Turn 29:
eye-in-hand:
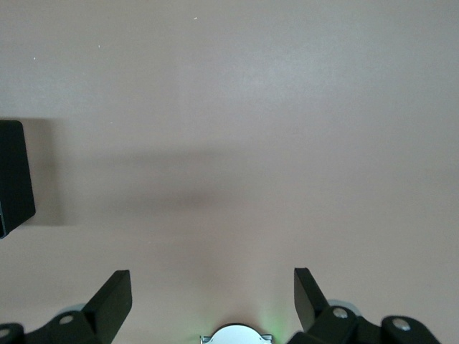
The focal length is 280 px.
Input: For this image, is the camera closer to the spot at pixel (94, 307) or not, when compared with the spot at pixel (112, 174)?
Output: Yes
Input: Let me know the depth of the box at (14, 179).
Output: 58.2 centimeters
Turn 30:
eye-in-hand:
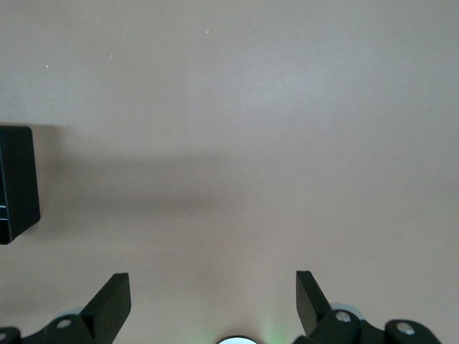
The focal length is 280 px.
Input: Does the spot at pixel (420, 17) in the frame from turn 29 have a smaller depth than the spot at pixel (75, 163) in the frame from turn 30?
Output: Yes
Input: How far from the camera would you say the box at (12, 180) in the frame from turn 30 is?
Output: 56.6 centimeters
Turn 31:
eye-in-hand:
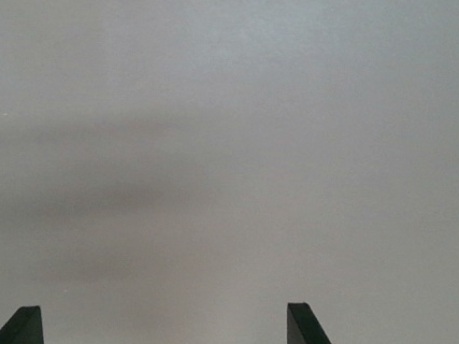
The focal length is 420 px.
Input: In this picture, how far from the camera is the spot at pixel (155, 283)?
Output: 66.4 centimeters
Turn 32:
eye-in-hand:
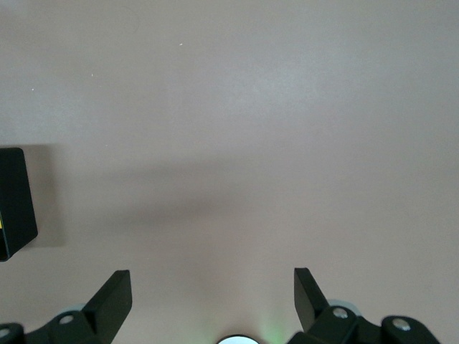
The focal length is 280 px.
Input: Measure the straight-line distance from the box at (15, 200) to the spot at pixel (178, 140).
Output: 38.4 centimeters
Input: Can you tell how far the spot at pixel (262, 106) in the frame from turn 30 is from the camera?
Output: 60.8 centimeters
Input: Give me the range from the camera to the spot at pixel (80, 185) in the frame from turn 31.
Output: 61.5 centimeters
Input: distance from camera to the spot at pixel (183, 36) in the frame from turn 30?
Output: 58.6 centimeters
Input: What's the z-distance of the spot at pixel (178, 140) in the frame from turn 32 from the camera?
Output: 63.6 centimeters
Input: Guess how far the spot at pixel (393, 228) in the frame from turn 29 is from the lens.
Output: 64.9 centimeters
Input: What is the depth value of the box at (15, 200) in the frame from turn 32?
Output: 60.9 centimeters
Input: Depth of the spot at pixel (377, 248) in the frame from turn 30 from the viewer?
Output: 66.3 centimeters
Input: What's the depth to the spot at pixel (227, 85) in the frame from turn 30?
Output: 60.2 centimeters
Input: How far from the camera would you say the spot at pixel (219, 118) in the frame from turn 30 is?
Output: 61.6 centimeters
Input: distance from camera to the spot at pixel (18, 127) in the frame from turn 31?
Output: 58.7 centimeters
